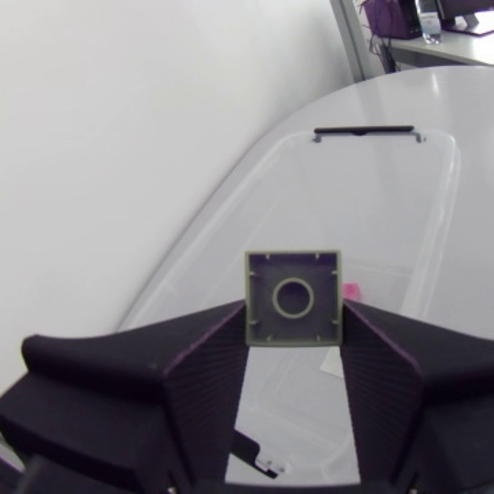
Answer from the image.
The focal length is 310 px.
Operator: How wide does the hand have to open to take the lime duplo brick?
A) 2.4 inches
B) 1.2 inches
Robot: B)
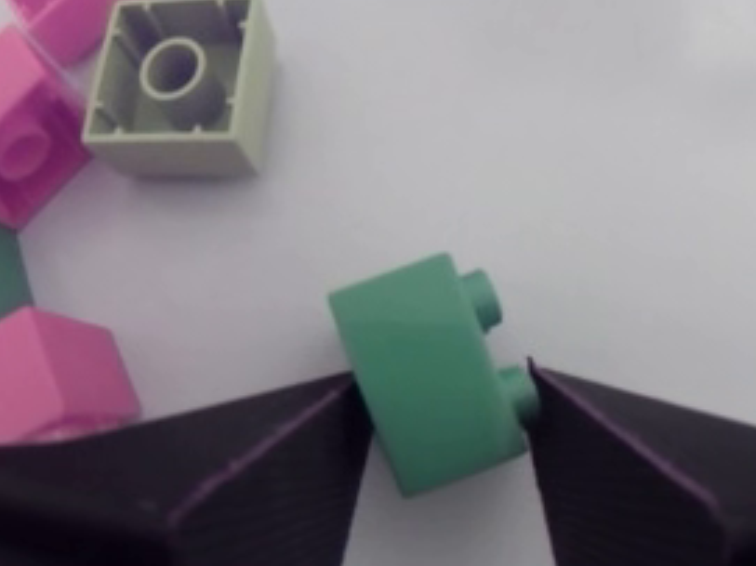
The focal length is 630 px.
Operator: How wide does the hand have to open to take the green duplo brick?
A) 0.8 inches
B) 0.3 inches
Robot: A)
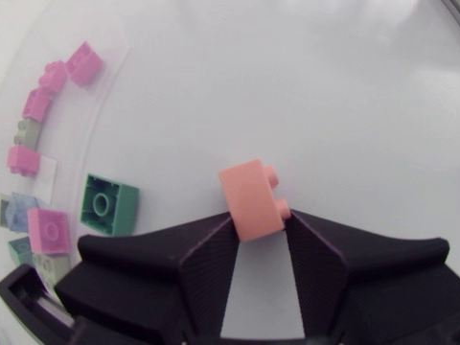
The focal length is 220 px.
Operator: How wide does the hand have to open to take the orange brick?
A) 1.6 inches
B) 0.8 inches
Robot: B)
